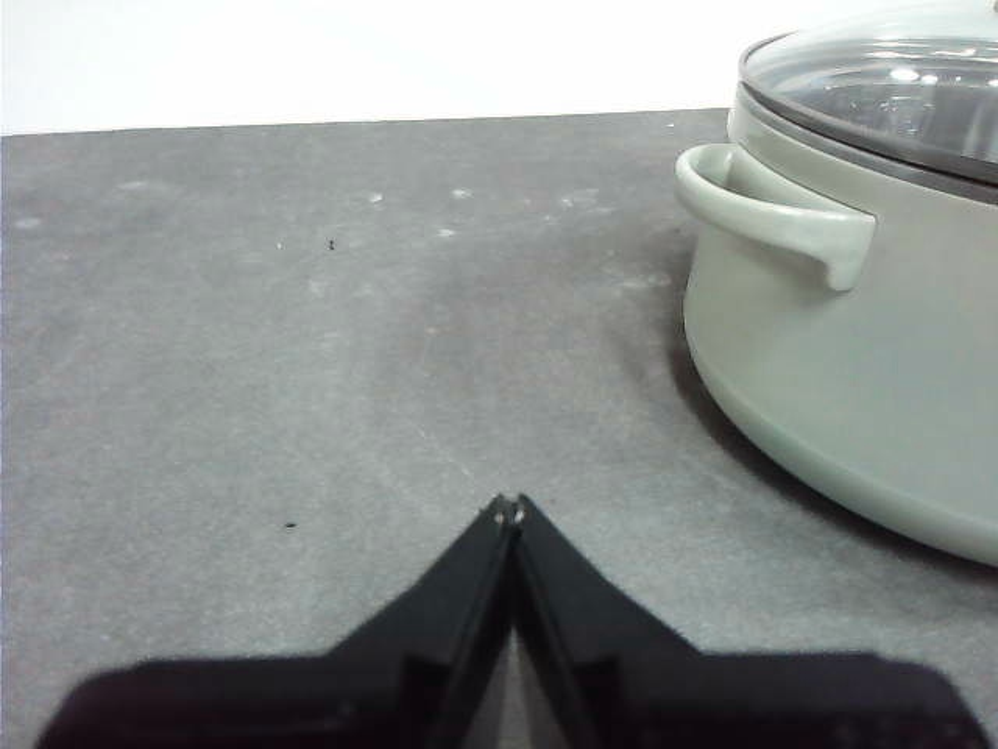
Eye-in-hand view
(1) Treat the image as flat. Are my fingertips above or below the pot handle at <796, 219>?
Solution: below
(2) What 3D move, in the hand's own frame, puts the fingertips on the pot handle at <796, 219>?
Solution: right by 82 millimeters, up by 42 millimeters, forward by 92 millimeters
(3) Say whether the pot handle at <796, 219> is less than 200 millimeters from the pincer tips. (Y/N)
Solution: Y
